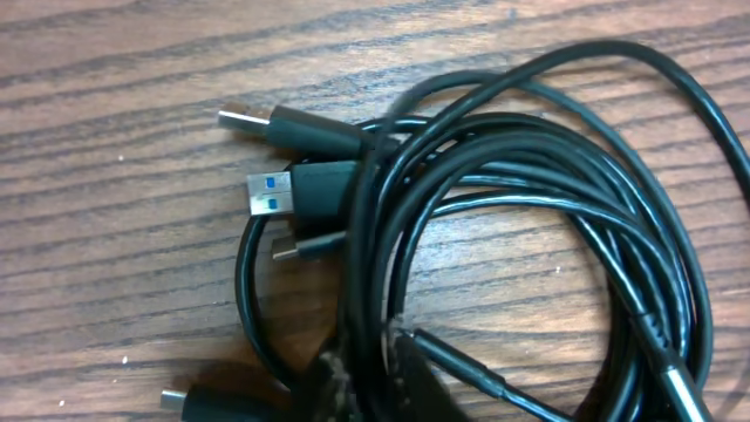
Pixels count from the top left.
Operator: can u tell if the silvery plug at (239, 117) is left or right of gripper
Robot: left
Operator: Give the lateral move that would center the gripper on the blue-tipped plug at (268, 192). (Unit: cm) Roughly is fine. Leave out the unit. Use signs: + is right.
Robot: -3
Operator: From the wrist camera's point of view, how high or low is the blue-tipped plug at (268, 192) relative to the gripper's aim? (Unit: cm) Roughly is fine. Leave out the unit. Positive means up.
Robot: 3
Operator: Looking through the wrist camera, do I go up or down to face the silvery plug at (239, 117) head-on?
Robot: up
